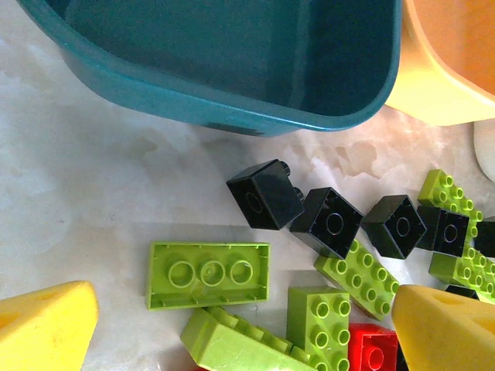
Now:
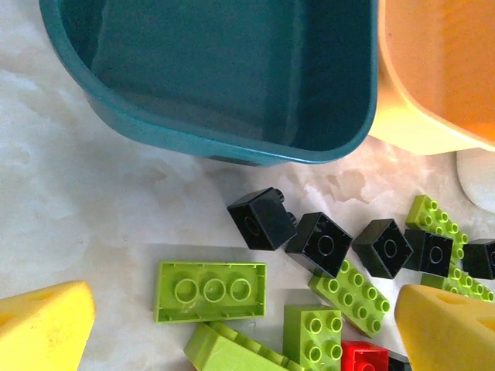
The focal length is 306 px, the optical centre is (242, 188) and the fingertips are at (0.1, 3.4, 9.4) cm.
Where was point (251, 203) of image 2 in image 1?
[253, 176]
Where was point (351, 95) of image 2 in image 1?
[369, 53]
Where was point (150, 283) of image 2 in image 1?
[141, 266]
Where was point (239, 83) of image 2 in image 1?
[240, 39]
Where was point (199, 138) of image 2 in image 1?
[196, 99]
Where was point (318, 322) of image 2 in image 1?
[325, 306]
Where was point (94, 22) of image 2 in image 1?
out of view
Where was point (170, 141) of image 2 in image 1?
[161, 105]
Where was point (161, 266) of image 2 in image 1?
[153, 247]
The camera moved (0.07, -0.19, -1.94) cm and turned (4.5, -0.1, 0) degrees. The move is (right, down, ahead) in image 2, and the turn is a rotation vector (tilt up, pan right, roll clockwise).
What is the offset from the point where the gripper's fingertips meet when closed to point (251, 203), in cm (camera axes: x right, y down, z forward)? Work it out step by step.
Match in image 1: (253, 176)
Lens distortion: small
Corrected for the turn = (253, 176) rotated by (-4.5, 0.1, 0) degrees = (254, 200)
Disparity in x = 254 - 251 = 3 px, too small to triangulate
Depth by eye ≈ 16.7 cm
Right of the camera = (x - centre x) × depth / focal length = (251 - 242) × 16.7 / 306 = 0.5 cm
Down from the camera = (y - centre y) × depth / focal length = (203 - 188) × 16.7 / 306 = 0.8 cm
Offset = (right, down, depth) - fingertips = (0.5, 0.8, 16.7) - (0.1, 3.4, 9.4) = (0.4, -2.6, 7.3) cm
Is that point where the fingertips would close? no
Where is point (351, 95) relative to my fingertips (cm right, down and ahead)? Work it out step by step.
Match in image 1: (369, 53)
Lens distortion: small
Corrected for the turn = (369, 53) rotated by (-4.5, 0.1, 0) degrees = (366, 81)
Disparity in x = 366 - 351 = 15 px
Pixels from centre = 366 - 242 = 124 px
Depth = (focal length × move right - pixels from centre × move ahead) / disparity = (306 × 0.07 - 124 × (-1.94)) / 15 = (21.42 - (-240.56)) / 15 = 261.98 / 15 = 17.5 cm
Right of the camera = (x - centre x) × depth / focal length = (351 - 242) × 17.5 / 306 = 6.2 cm
Down from the camera = (y - centre y) × depth / focal length = (95 - 188) × 17.5 / 306 = -5.3 cm
Offset = (right, down, depth) - fingertips = (6.2, -5.3, 17.5) - (0.1, 3.4, 9.4) = (6.1, -8.7, 8.1) cm
Is that point where the fingertips would close? no
